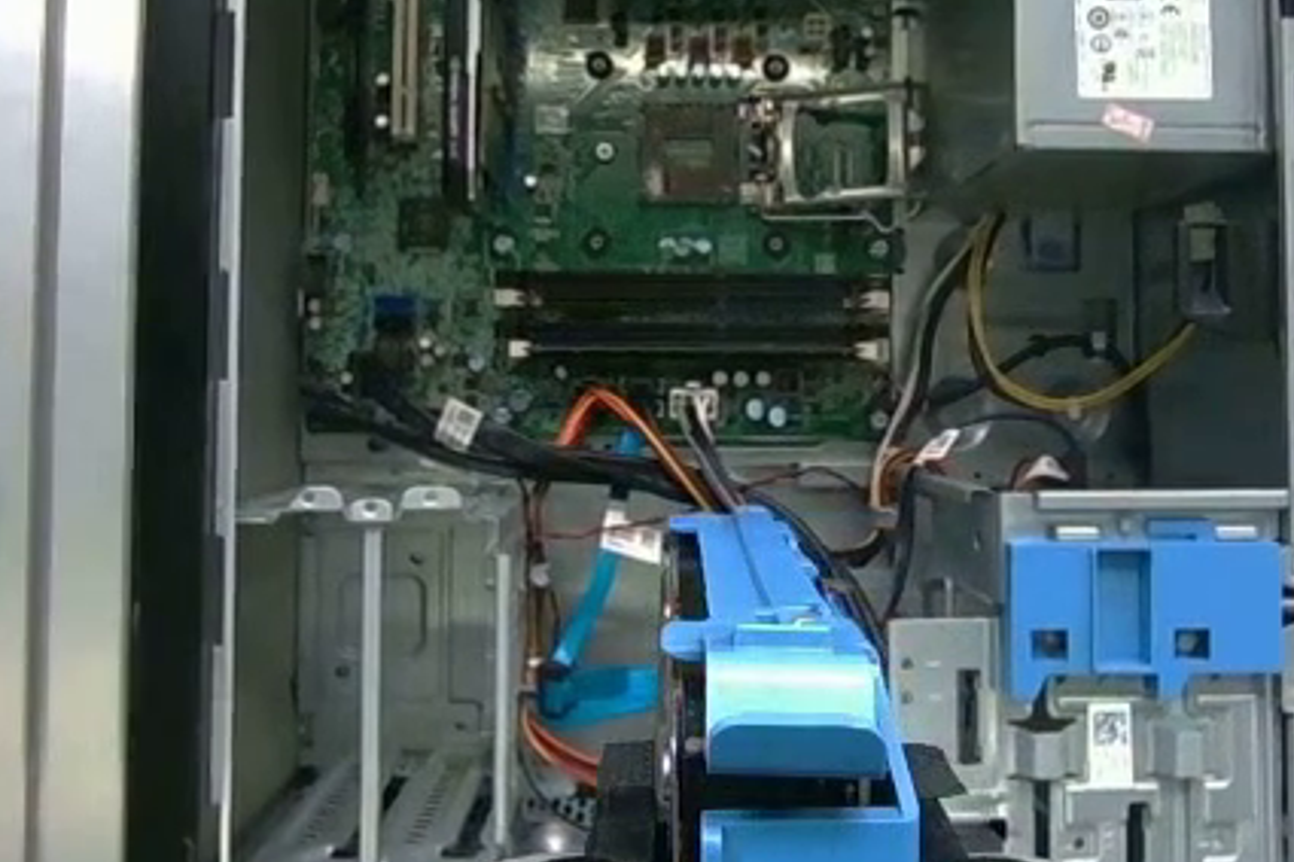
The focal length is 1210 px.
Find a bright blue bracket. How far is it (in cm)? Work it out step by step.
Position in the image: (1170, 604)
Opposite edges: (1010, 611), (1281, 605)
Size in the image = sqrt((1281 - 1010)^2 + (611 - 605)^2) = 271 px
Real size: about 8.1 cm
Distance = focal length * real size / size in the image = 1210 * 8.1 / 271 = 36.2 cm
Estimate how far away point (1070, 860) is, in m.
0.356
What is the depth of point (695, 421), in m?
0.465
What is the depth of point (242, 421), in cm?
39.0
